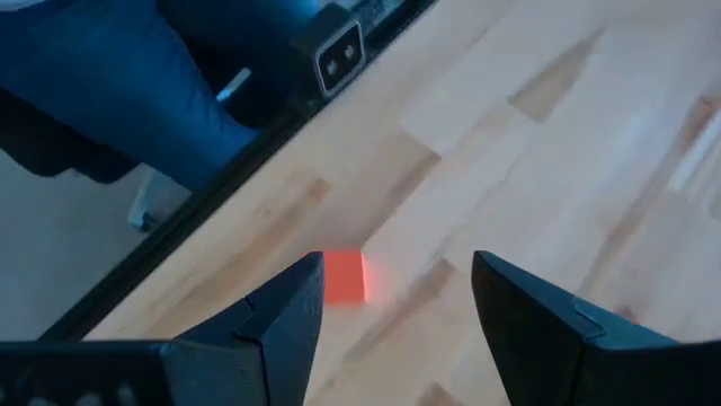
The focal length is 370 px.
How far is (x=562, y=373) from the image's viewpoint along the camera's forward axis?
6.5 centimetres

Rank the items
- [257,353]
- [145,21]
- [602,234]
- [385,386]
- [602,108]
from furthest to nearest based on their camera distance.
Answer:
1. [145,21]
2. [602,108]
3. [602,234]
4. [385,386]
5. [257,353]

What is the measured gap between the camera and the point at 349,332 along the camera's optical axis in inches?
9.06

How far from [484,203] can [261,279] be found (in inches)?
6.30

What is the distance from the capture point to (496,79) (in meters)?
0.286

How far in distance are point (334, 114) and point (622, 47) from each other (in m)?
0.241

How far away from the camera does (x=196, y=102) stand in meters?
0.468

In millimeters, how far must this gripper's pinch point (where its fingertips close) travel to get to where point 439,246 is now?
143

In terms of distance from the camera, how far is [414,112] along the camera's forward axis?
0.277m

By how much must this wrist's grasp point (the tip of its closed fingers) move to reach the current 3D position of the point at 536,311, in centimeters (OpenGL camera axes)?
(2.3, -0.3, 3.7)

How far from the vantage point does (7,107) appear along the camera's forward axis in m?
0.474

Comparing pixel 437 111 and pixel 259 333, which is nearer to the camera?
pixel 259 333

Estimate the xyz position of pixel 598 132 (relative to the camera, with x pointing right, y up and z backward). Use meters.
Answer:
(0.173, 0.054, -0.271)

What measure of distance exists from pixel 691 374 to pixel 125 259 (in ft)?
0.930

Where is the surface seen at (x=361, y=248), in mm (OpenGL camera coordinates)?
(-4, -30, -246)

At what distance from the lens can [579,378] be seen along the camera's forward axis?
6.1 cm

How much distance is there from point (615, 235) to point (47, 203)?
4.302 ft

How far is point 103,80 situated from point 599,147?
1.600 ft

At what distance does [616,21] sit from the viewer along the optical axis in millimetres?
303

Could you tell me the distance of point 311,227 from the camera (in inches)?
9.87

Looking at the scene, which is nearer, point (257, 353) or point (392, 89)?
point (257, 353)

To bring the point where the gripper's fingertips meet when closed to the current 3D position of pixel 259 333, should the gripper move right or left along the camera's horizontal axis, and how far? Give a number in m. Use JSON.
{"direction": "left", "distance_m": 0.028}

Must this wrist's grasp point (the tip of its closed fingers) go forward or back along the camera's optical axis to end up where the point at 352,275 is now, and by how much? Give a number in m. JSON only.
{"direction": "forward", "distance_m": 0.104}

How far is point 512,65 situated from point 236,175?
229 mm

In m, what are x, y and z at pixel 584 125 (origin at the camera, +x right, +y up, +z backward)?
(0.163, 0.059, -0.273)

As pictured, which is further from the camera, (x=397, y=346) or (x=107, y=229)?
(x=107, y=229)

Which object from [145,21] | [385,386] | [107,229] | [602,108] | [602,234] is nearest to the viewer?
[385,386]
